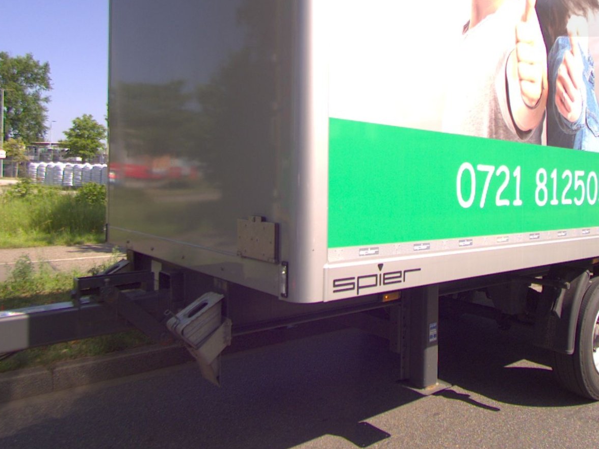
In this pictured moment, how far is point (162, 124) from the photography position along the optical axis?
3133mm

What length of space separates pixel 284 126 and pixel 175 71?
1224 mm

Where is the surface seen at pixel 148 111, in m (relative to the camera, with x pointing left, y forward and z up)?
(0.98, 3.34, 0.71)

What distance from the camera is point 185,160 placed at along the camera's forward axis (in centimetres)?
281

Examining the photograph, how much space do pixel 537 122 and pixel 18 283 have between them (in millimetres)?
6380

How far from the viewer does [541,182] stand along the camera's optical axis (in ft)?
9.08

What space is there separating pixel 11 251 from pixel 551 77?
10.4 m

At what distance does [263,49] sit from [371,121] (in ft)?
1.87

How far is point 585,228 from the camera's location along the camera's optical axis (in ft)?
9.97

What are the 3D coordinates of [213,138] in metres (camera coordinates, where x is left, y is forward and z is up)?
(0.43, 2.57, 0.42)

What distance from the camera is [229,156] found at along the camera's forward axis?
95.1 inches

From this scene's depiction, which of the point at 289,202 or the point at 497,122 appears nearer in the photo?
the point at 289,202

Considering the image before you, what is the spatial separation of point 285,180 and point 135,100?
6.24 feet

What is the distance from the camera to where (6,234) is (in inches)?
446

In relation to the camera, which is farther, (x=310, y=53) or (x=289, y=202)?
(x=289, y=202)

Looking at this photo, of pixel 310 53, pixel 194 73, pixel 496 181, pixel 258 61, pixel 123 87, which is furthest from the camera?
pixel 123 87

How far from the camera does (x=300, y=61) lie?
6.51 feet

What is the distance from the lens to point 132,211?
3.65 metres

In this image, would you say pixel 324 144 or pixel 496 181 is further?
pixel 496 181

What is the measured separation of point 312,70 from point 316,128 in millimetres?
213

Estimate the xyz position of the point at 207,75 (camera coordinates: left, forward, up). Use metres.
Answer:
(0.47, 2.59, 0.74)

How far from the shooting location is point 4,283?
7003 millimetres

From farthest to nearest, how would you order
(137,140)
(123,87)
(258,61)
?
(123,87)
(137,140)
(258,61)
